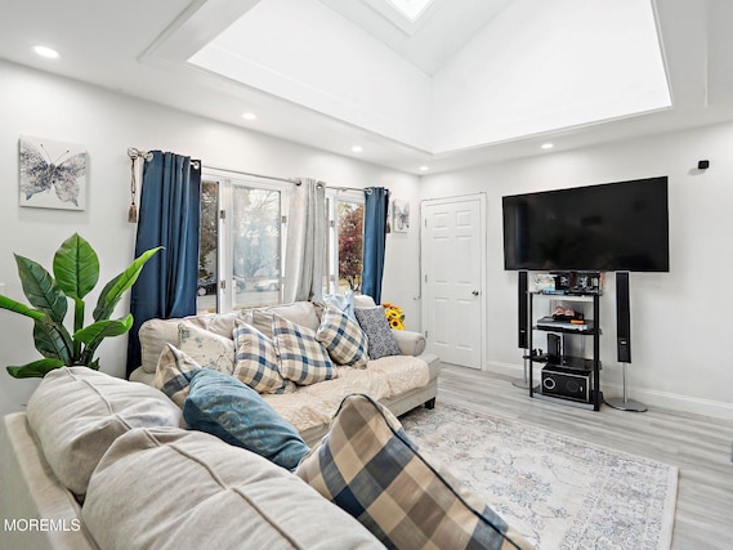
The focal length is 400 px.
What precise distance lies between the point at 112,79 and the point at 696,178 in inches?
183

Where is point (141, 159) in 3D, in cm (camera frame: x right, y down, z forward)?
(-159, -82, 280)

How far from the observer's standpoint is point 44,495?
0.86 metres

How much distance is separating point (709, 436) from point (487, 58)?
3.83 meters

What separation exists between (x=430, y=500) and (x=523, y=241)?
4023 millimetres

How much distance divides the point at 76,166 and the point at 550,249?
160 inches

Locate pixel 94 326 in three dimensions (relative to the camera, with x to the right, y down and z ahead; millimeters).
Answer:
(-1420, 269, 2079)

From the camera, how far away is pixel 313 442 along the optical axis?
7.72 feet

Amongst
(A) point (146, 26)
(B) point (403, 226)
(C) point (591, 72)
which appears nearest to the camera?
(A) point (146, 26)

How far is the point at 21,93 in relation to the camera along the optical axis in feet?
7.65

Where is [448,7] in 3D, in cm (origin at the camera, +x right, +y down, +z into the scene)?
(77, -251, 374)

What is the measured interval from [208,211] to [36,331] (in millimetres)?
1504

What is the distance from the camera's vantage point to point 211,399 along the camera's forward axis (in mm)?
1032

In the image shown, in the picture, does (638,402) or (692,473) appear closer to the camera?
(692,473)

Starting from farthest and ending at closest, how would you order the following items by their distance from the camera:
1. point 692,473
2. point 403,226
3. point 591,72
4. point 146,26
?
point 403,226
point 591,72
point 692,473
point 146,26

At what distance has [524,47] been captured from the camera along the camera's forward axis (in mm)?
3834

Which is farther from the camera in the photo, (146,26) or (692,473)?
(692,473)

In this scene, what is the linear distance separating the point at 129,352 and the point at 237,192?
1.54m

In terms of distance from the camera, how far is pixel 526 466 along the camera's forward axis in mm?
2587

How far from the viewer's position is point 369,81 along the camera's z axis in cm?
371

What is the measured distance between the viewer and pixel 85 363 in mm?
2181

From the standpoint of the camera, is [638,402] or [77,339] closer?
[77,339]

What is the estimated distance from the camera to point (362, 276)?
4.53 metres
